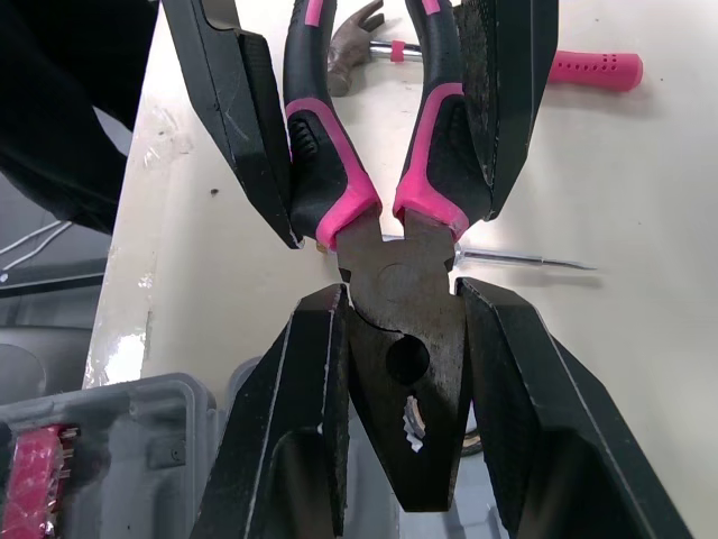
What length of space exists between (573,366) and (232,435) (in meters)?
0.050

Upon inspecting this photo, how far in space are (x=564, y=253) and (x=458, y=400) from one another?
0.147m

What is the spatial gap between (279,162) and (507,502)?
78 millimetres

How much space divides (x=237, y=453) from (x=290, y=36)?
0.104 meters

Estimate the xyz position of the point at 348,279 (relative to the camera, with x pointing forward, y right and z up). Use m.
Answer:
(0.098, -0.003, -0.002)

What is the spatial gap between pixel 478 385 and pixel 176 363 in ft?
0.573

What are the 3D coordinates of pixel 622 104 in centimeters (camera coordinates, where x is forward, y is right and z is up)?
(23.7, 14.3, 9.0)

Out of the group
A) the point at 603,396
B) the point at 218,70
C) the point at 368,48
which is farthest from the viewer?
the point at 368,48

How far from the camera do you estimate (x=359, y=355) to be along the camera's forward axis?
86 mm

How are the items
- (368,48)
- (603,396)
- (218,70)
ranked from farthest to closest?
1. (368,48)
2. (218,70)
3. (603,396)

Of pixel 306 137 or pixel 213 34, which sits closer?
pixel 213 34

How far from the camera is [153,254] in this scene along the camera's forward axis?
0.235 metres

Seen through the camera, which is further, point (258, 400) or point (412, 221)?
point (412, 221)

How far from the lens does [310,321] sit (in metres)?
0.075

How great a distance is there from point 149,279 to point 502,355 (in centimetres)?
20.9

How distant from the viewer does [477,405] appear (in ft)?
0.266

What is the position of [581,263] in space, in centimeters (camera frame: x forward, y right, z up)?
(20.2, 10.3, 0.3)

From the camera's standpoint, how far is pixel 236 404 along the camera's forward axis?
0.063 m

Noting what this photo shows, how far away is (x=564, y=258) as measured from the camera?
0.202 metres

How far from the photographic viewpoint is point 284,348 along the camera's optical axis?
0.069 metres

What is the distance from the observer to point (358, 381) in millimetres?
85

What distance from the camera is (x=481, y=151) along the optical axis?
95mm

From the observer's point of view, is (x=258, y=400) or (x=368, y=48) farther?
(x=368, y=48)
